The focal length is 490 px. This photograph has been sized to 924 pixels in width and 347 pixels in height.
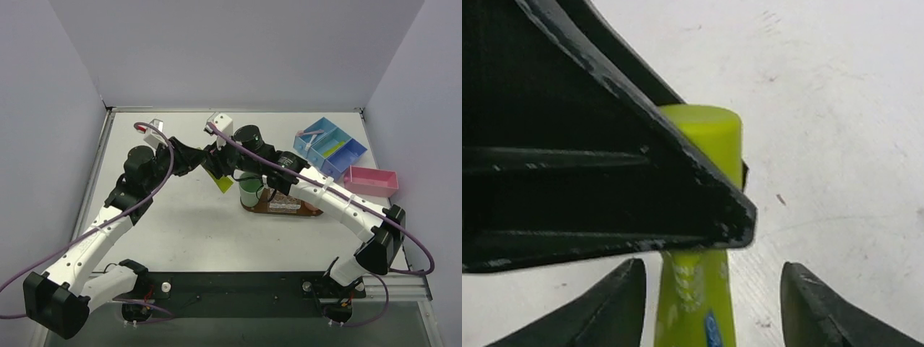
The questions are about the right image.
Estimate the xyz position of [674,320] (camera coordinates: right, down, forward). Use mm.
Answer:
(-6, 44, 144)

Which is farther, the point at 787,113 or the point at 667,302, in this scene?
the point at 787,113

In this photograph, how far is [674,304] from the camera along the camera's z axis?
0.142 meters

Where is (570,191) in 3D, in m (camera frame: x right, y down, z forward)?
(-0.029, 0.005, 0.120)

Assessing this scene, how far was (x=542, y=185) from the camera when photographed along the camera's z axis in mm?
118

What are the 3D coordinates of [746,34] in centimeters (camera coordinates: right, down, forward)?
(5.6, -14.2, 51.2)

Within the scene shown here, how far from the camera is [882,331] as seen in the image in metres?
0.087

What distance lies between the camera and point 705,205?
124 millimetres

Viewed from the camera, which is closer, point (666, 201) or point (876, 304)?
point (666, 201)

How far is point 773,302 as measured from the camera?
1.359 feet

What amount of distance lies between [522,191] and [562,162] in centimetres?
1.4

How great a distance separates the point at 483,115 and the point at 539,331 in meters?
0.050

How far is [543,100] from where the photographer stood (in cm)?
11.2

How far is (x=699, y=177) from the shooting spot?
0.122 m

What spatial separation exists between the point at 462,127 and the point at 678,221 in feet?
0.176

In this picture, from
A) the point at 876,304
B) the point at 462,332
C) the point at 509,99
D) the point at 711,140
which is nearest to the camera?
the point at 509,99

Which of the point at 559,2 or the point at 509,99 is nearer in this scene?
the point at 509,99

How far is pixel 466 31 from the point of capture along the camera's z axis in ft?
0.348

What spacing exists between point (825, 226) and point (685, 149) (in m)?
0.340

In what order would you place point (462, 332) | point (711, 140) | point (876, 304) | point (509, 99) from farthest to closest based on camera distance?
point (462, 332)
point (876, 304)
point (711, 140)
point (509, 99)

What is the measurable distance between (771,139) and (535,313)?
26.7cm

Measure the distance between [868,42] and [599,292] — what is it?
1.504 ft

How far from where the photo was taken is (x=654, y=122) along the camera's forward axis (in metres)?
0.116
